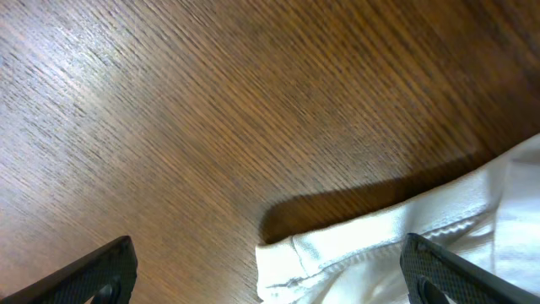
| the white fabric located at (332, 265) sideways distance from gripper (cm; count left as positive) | -2.8 |
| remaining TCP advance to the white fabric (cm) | 1.5 |
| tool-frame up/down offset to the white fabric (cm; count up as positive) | -2.4 |
